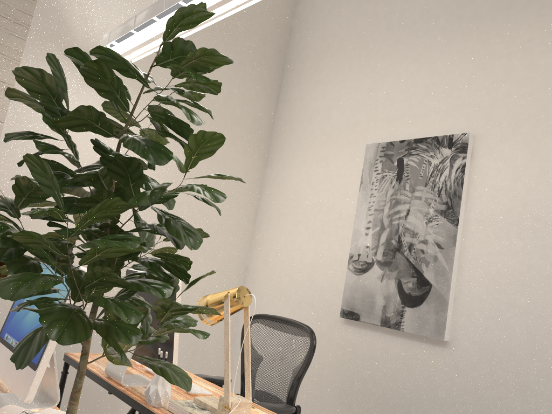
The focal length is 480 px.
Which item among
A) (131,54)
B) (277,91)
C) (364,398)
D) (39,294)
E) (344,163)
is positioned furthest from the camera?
(277,91)

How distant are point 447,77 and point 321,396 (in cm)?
220

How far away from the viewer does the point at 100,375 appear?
7.00ft

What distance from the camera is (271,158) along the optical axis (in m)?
4.07

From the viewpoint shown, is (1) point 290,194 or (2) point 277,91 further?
(2) point 277,91

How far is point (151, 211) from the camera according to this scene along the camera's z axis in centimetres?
338

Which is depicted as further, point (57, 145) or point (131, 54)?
point (57, 145)

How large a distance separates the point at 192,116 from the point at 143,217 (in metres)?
2.68

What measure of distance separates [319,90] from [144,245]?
10.5 ft

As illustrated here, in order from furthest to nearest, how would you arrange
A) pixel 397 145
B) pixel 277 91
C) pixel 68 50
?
pixel 277 91
pixel 397 145
pixel 68 50

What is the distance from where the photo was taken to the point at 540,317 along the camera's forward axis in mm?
2311

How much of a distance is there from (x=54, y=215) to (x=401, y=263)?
2455 millimetres

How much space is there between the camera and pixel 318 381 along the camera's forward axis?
3179 mm

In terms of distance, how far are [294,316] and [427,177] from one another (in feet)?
4.50

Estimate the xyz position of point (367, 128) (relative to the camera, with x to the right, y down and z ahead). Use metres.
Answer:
(0.64, -0.61, 3.37)

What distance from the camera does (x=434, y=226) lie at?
277cm

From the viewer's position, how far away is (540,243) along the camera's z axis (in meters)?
2.38

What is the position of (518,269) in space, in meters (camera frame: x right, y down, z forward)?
(1.23, 0.28, 2.43)

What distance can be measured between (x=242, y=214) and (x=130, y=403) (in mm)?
2191

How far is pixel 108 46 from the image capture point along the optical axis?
9.24 feet

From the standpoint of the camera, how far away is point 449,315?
2.61 meters

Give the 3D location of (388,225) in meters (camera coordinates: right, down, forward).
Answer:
(0.71, 0.07, 3.01)
